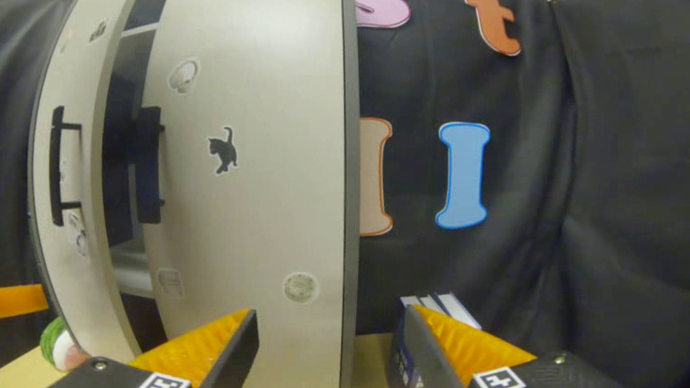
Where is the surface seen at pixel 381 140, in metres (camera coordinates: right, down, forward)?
(0.091, -0.148, 0.695)

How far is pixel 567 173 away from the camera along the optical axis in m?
0.731

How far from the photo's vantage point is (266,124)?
12.32 inches

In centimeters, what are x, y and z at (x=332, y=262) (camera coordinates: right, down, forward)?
(-1.4, 9.3, 34.0)

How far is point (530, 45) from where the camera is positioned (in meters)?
0.694

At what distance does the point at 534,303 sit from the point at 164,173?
1125mm

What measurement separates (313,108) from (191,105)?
0.148 metres

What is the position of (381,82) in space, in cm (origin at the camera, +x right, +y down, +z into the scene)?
(9.4, -30.9, 66.7)

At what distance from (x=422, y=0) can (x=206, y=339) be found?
0.935 meters

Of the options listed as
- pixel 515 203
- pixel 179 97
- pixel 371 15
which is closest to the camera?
pixel 179 97

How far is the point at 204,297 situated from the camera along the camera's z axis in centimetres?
32.5

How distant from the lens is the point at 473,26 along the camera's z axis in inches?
26.69

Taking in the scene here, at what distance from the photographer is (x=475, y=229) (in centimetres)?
76.7

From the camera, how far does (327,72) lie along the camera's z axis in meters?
0.317

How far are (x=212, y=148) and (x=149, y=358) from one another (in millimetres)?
277

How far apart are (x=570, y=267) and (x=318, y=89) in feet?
3.096

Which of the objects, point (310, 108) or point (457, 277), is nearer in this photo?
point (310, 108)

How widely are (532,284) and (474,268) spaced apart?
27.1cm

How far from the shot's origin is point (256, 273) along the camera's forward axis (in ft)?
1.078

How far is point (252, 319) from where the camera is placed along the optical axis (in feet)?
0.440

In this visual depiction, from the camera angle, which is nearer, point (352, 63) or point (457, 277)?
point (352, 63)

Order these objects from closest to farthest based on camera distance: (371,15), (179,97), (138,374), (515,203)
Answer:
(138,374) → (179,97) → (371,15) → (515,203)

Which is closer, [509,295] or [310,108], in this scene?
[310,108]
